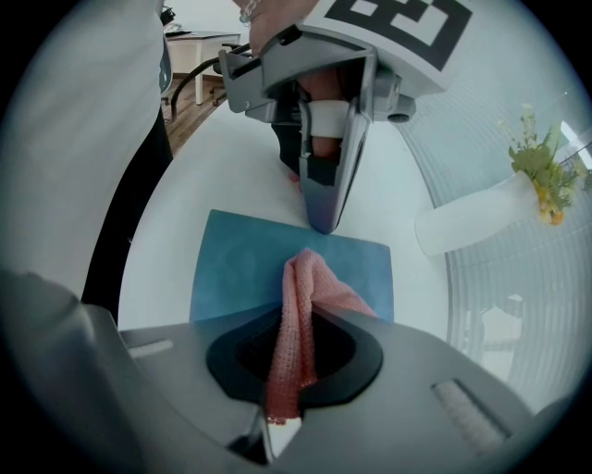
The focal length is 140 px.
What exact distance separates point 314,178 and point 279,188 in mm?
66

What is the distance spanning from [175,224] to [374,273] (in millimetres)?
215

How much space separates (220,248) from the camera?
0.103 meters

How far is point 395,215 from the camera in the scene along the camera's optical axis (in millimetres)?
231

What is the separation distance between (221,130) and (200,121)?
0.126 feet

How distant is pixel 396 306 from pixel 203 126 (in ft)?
1.209

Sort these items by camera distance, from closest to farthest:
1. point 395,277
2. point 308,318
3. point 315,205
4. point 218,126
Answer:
1. point 308,318
2. point 315,205
3. point 218,126
4. point 395,277

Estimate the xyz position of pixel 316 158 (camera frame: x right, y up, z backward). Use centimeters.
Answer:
(1.1, 4.8, -8.3)

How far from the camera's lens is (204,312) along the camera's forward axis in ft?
0.278

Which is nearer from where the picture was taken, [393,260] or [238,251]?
[238,251]

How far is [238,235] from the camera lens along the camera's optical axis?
0.366 feet

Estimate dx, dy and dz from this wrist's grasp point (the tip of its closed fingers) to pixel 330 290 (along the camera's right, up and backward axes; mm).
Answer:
(35, 4, -11)

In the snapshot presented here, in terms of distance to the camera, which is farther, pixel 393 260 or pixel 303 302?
pixel 393 260

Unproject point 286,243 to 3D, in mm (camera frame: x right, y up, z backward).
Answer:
(-11, -8, -126)

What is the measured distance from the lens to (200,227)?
0.353 feet

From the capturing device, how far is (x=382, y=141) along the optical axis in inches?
13.54

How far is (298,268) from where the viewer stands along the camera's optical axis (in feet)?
0.374

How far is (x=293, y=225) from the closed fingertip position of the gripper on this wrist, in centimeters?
7.2

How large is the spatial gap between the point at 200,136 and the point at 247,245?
0.153 meters

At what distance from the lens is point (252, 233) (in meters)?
0.117

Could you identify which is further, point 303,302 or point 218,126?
point 218,126

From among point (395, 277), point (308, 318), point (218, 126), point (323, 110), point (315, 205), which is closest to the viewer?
point (323, 110)

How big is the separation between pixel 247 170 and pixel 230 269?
105 mm

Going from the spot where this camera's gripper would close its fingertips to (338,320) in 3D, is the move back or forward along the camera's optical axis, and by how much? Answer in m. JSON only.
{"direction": "back", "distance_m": 0.032}

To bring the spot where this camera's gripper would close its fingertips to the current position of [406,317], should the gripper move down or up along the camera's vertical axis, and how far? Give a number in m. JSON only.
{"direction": "down", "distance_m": 0.080}

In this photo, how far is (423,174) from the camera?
0.421m

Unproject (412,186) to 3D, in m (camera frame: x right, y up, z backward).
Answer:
(0.321, 0.136, -0.322)
